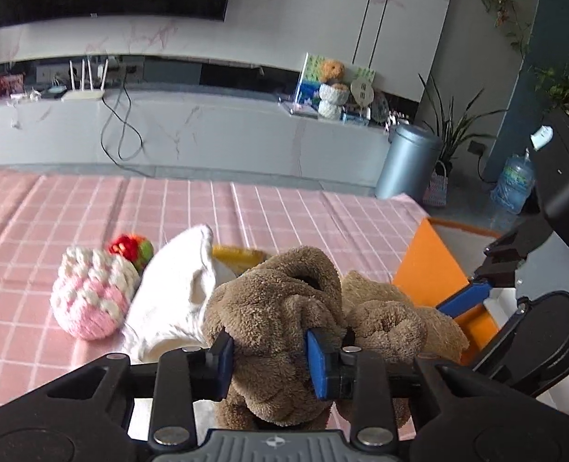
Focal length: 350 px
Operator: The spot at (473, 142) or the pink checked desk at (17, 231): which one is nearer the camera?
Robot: pink checked desk at (17, 231)
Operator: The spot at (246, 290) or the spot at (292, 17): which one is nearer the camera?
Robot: spot at (246, 290)
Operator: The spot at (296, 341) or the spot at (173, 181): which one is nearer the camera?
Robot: spot at (296, 341)
